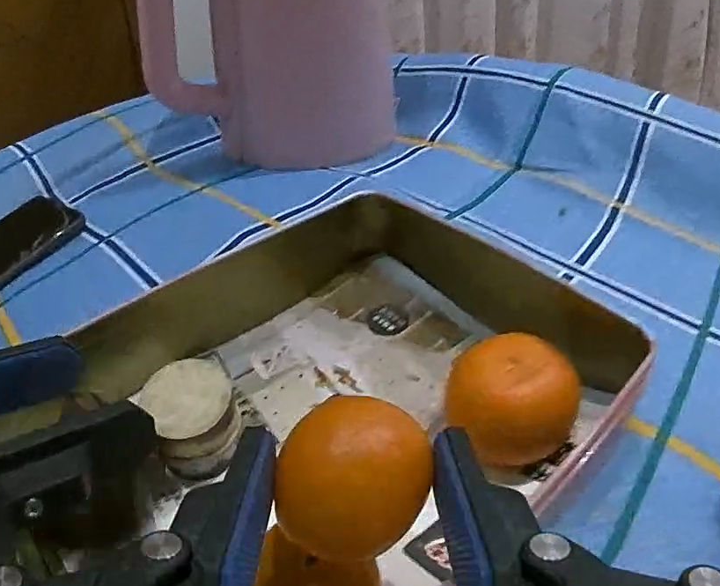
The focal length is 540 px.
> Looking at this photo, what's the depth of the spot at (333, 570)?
Roughly 12.3 cm
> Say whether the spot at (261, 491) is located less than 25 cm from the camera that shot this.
Yes
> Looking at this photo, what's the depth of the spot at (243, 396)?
Roughly 21.0 cm
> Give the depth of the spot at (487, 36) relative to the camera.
Roughly 96.2 cm
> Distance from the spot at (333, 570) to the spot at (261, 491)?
Roughly 4.0 cm
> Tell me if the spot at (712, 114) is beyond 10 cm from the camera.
Yes
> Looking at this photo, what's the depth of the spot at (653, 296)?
Roughly 25.2 cm
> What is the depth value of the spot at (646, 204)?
Roughly 30.9 cm
